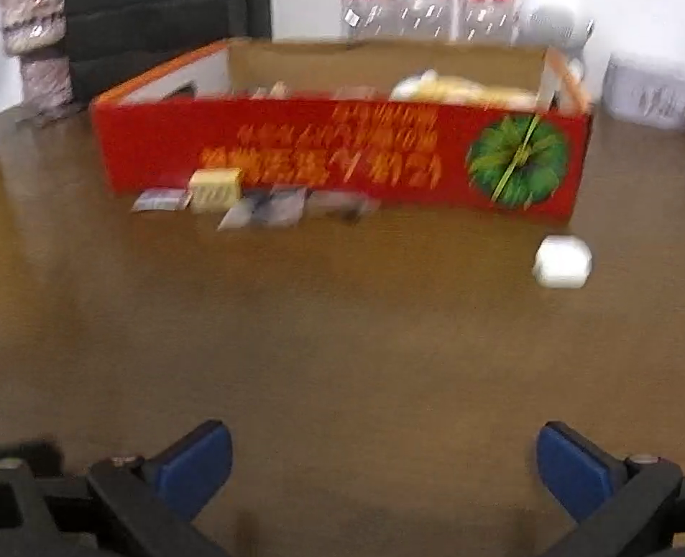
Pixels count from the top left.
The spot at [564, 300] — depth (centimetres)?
24.4 cm

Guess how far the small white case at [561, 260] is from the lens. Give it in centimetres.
25.6 cm

